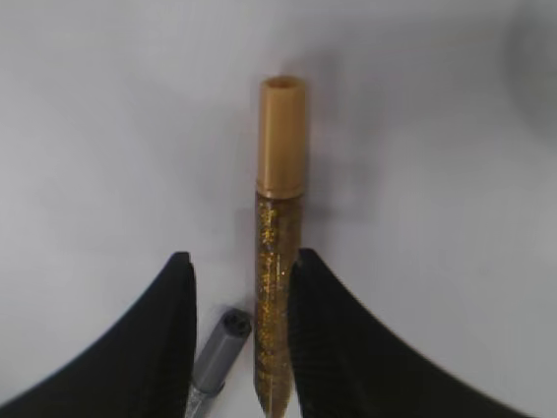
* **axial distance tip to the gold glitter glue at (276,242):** 20 millimetres
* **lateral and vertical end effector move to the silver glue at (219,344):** left by 6 millimetres, down by 52 millimetres
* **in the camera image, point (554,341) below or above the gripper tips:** below
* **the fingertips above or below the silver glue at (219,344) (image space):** above
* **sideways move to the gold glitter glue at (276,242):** right by 11 millimetres
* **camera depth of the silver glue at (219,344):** 166 millimetres
